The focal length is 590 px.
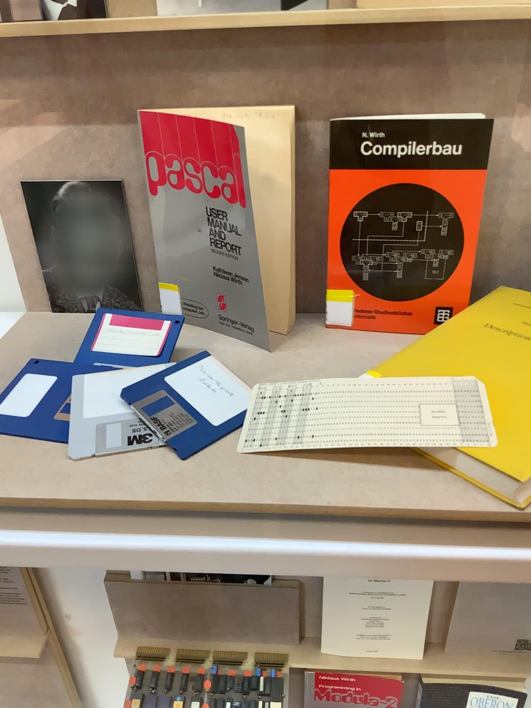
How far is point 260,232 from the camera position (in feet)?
1.80

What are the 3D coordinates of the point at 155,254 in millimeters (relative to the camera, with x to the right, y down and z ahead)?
(-116, -98, 627)

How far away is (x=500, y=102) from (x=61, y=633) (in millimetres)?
1132

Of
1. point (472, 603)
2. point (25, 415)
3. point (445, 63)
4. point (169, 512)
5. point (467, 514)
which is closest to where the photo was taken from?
point (467, 514)

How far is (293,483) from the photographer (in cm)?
42

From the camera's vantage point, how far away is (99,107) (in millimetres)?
564

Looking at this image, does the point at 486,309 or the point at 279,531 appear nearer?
the point at 279,531

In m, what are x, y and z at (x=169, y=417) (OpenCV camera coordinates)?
(-0.08, 0.06, 0.47)

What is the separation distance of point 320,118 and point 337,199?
8 cm

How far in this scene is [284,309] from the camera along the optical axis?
24.4 inches

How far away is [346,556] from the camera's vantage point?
422mm

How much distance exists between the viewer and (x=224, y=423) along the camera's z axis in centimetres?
48

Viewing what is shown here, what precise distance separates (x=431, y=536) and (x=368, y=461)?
0.07m

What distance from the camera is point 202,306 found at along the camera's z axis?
2.03 feet

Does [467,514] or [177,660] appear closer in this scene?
[467,514]

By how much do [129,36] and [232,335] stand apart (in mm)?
291

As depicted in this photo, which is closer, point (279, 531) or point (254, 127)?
point (279, 531)

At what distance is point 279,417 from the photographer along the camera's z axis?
1.56 ft

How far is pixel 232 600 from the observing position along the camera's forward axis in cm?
98

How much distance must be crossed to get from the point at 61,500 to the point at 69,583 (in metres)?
0.71

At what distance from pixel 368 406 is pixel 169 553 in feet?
0.62

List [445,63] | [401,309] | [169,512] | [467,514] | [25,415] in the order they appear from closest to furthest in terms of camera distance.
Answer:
1. [467,514]
2. [169,512]
3. [25,415]
4. [445,63]
5. [401,309]

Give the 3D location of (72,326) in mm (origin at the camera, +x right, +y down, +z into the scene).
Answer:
(-212, -22, 650)
